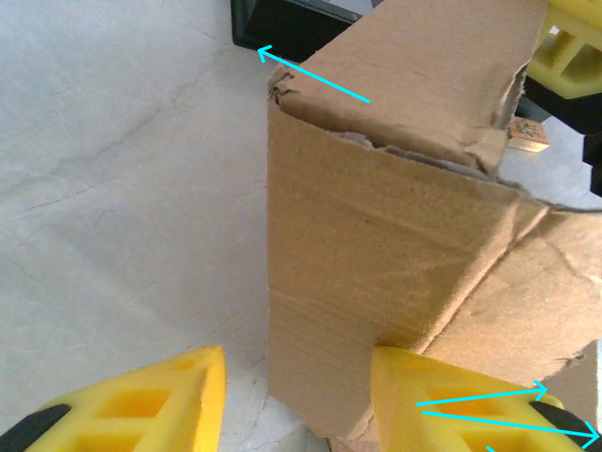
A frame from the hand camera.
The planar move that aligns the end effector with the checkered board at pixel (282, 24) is 9 millimeters to the left and 87 millimeters up.
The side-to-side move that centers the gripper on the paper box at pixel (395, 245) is 18 millimeters to the right.
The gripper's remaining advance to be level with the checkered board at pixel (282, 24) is 215 millimeters.
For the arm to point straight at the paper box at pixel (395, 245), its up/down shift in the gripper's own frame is 40 millimeters up.
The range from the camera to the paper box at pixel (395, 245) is 68 millimeters.
